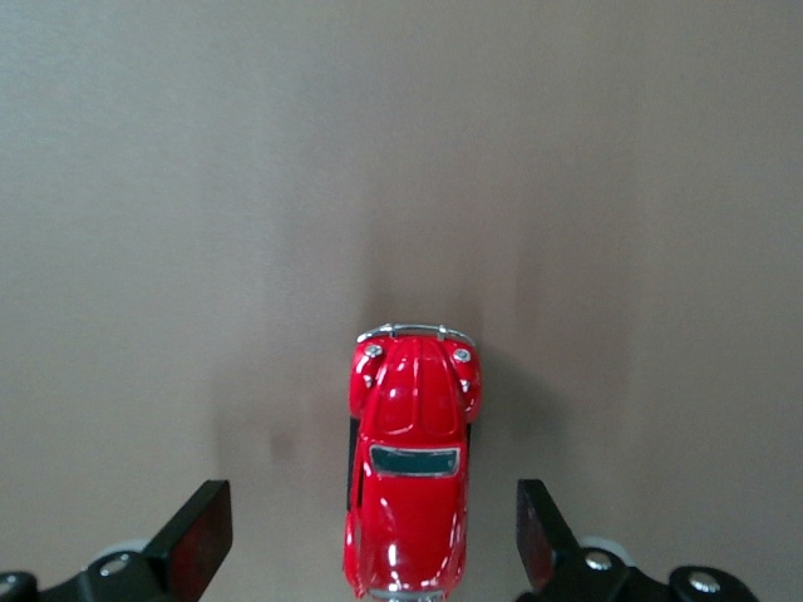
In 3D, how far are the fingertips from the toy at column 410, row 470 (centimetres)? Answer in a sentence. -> The toy at column 410, row 470 sits 2.4 centimetres from the gripper's fingertips.
